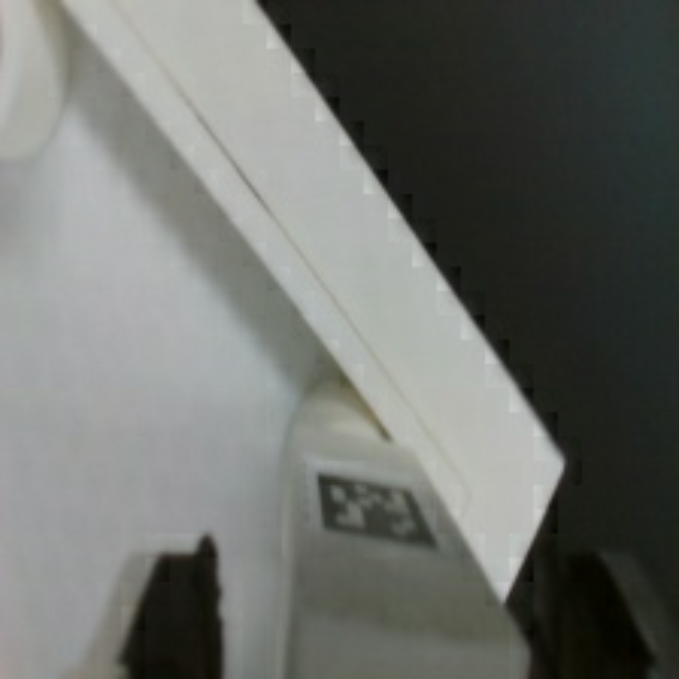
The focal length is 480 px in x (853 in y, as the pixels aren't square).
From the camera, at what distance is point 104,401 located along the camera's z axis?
145 millimetres

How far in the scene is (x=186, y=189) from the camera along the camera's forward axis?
14.1 centimetres

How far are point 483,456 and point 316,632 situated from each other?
7.8 centimetres

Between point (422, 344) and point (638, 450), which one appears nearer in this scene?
point (422, 344)

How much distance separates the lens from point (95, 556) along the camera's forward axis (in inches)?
5.89

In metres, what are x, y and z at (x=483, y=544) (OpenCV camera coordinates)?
(0.039, 0.034, 0.136)

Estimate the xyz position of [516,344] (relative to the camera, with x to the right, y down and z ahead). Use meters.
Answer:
(0.058, 0.002, 0.161)

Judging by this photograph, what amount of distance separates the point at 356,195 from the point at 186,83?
0.142 ft

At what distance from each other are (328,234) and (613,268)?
0.340ft

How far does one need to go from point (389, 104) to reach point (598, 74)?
0.07m

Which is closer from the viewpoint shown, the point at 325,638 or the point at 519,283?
the point at 325,638

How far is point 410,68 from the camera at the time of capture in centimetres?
14.7

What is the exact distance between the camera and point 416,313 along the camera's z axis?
0.13 metres

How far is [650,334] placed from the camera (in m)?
0.17

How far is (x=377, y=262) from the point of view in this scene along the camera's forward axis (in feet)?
0.41

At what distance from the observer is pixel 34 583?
5.84 inches

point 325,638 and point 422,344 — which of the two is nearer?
point 325,638

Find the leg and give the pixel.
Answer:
[380, 547]
